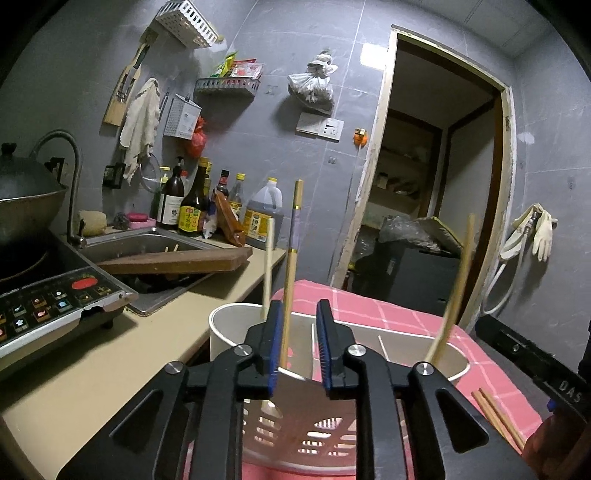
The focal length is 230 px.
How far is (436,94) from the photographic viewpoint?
1.329 m

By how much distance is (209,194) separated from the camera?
0.848 m

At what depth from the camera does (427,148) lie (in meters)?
1.844

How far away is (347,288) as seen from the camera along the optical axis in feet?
6.044

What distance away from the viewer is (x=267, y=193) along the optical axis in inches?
30.95

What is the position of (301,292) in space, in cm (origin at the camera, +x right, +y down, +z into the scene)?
(1.1, 9.5, 48.8)

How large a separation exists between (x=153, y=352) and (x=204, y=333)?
84mm

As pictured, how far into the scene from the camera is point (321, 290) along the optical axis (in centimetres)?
52.3

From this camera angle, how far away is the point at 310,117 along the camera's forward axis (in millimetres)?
773

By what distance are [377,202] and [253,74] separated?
166.1cm

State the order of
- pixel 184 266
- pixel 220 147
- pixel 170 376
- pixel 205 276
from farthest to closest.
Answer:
pixel 220 147 → pixel 205 276 → pixel 184 266 → pixel 170 376

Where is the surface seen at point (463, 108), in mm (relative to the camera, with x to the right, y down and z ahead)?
(1420, -1199, 1245)

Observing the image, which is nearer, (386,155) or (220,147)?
(220,147)

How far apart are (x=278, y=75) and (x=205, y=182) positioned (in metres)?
0.558

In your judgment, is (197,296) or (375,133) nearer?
(197,296)

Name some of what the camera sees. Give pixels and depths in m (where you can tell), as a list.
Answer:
- sink [148, 240]: 0.623 m
- wooden board [177, 260]: 0.352 m
- beige counter [111, 355]
- white utensil holder [229, 325]: 0.152 m
- open doorway [435, 177]: 1.803 m
- pink checked cloth [398, 314]: 0.476 m

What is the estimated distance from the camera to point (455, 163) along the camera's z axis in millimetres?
1503

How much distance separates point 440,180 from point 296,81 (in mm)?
1738
